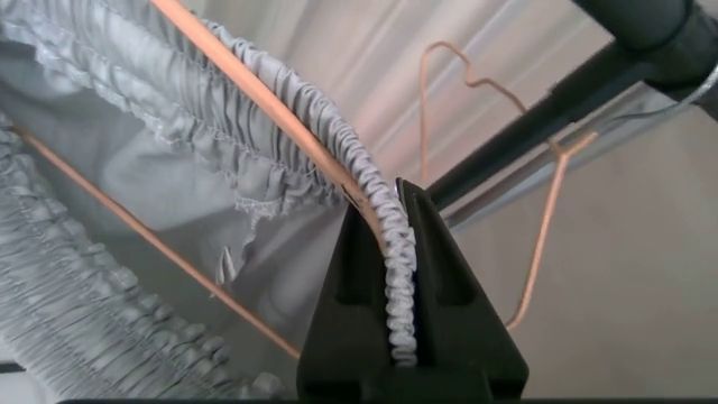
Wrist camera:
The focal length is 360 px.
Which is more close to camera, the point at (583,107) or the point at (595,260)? The point at (583,107).
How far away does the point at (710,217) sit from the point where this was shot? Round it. 88 centimetres.
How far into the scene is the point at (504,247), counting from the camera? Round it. 129 centimetres.
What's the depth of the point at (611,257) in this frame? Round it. 102 centimetres.
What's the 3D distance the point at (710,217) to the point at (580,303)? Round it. 38 centimetres.
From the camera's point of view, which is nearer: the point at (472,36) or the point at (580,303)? The point at (472,36).
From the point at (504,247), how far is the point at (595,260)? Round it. 29 centimetres.
